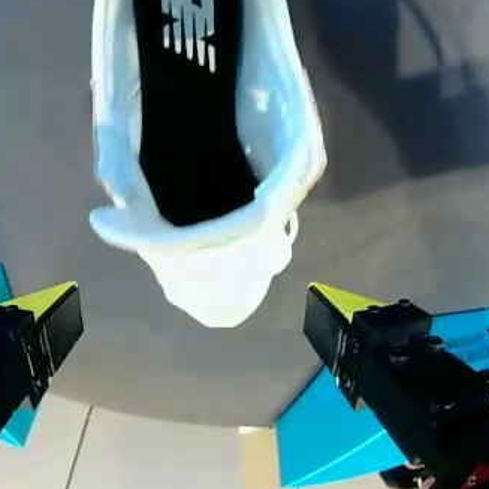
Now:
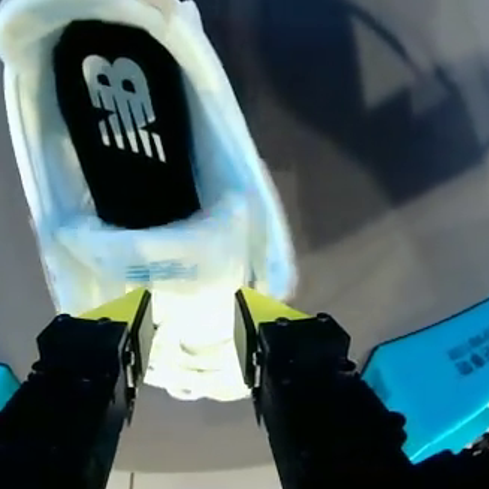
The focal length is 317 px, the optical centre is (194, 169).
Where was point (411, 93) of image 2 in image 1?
[441, 78]
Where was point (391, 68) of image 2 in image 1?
[424, 53]
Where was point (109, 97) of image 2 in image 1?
[178, 7]
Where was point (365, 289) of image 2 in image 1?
[367, 255]
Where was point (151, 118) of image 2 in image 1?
[210, 32]
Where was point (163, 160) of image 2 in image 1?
[212, 70]
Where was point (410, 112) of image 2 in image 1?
[438, 94]
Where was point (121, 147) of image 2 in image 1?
[178, 51]
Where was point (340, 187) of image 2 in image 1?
[362, 145]
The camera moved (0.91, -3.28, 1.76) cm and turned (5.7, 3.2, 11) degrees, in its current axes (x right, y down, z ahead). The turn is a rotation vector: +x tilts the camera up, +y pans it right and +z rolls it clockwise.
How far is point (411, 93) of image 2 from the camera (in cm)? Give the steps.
Same point in image 1: (441, 78)
Lens distortion: too large to triangulate
Estimated depth ≈ 19.2 cm
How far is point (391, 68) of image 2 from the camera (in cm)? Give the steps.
Same point in image 1: (424, 53)
Lens distortion: too large to triangulate
Estimated depth ≈ 18.6 cm
